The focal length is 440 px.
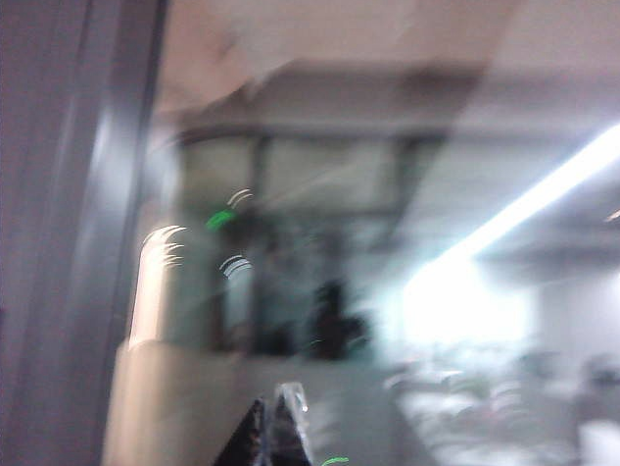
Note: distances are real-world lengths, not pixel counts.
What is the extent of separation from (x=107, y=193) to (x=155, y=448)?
2.230m

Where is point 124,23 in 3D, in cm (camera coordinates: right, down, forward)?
(-35.6, -40.3, 86.3)

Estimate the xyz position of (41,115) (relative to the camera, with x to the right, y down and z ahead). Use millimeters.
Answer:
(-450, -197, 754)

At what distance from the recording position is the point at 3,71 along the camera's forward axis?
0.771m

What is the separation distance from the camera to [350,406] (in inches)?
87.64

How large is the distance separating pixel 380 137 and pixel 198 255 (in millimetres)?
1423

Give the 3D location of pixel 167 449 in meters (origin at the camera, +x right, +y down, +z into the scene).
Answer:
(-0.779, 1.188, 2.472)

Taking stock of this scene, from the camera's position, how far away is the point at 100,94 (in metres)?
0.780

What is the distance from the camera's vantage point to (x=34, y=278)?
681 mm

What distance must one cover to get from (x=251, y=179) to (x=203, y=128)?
441mm

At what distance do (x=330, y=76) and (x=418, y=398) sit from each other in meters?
1.690

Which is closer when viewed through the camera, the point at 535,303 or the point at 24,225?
the point at 24,225

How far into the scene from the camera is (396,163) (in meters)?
2.710

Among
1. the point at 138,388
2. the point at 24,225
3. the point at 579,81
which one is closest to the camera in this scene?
the point at 24,225

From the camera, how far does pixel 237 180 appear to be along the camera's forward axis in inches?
114.83

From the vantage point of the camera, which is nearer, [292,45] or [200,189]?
[292,45]

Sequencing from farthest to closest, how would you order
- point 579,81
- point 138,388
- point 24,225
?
point 138,388 → point 579,81 → point 24,225

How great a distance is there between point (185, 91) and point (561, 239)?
2280 mm

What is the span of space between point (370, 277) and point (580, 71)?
1.584 metres

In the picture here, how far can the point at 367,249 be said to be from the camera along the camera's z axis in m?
2.926

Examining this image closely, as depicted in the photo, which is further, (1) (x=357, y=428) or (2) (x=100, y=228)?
(1) (x=357, y=428)

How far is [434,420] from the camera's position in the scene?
208.1cm

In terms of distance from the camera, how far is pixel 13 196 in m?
0.713
